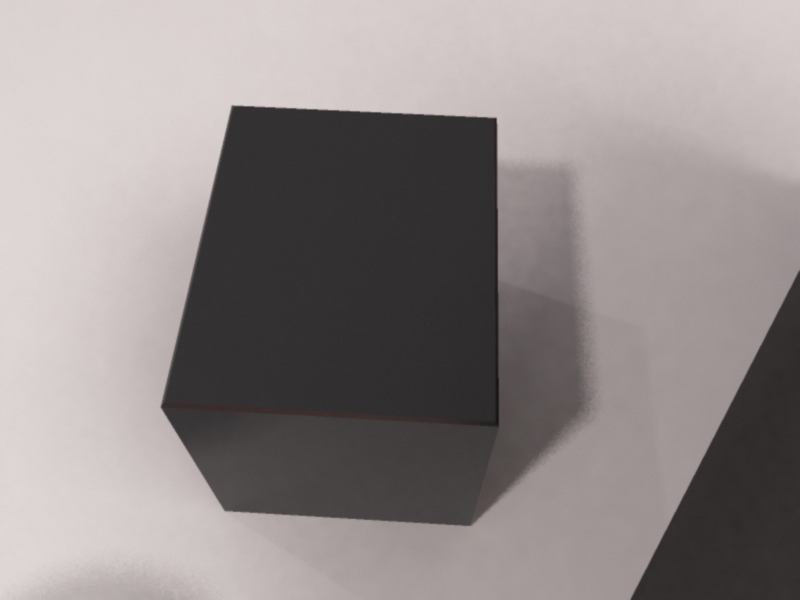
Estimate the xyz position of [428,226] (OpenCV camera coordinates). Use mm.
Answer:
(7, -18, 195)

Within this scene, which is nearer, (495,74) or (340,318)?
(340,318)

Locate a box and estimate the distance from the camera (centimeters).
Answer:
(344,317), 18.1 centimeters

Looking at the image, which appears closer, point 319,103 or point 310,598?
point 310,598

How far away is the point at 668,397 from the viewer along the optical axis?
10.04 inches

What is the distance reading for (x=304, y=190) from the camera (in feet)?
0.657

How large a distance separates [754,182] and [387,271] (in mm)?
183

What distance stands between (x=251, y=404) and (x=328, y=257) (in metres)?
0.041

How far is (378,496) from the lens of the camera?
213 mm

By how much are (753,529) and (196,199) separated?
224 millimetres

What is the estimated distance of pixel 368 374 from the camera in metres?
0.174

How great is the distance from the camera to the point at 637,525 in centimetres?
23.3

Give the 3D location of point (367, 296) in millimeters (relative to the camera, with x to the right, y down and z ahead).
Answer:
(-8, -1, 184)

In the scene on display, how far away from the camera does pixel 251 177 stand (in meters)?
0.203

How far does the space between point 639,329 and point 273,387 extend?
0.145 m

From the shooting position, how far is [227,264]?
0.189 metres

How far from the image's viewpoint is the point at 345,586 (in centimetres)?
22.4

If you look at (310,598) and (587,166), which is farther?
(587,166)
